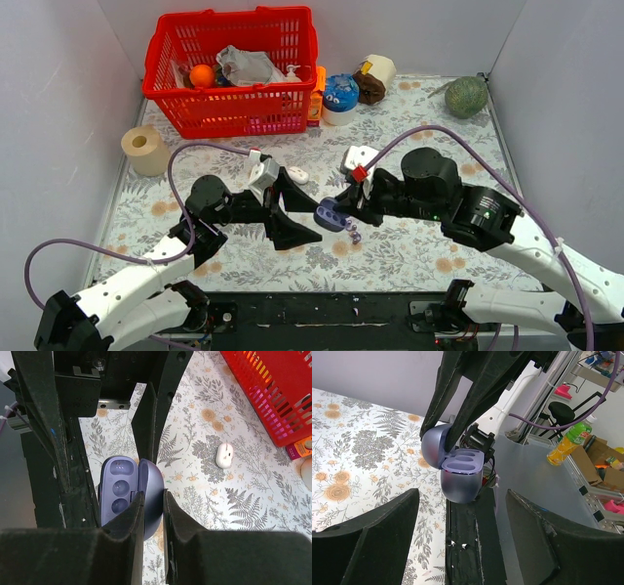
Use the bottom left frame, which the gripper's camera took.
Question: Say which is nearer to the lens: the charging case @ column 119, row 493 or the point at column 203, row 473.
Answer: charging case @ column 119, row 493

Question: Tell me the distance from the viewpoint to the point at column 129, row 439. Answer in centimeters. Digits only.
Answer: 48.6

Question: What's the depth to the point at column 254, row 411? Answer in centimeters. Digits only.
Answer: 54.9

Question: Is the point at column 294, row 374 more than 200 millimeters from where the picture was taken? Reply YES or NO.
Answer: YES

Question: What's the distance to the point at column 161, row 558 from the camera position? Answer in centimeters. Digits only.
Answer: 40.7

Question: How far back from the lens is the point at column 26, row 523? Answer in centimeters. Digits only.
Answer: 40.6

